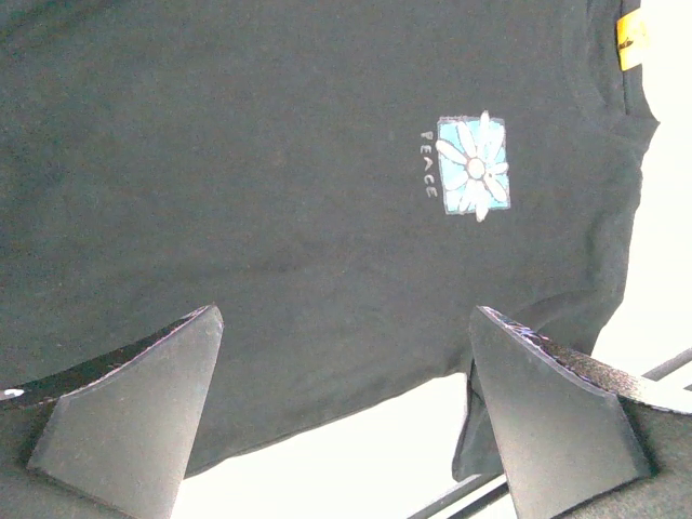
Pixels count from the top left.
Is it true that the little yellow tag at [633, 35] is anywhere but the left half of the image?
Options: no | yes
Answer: yes
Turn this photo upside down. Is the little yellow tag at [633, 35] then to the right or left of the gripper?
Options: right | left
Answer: left
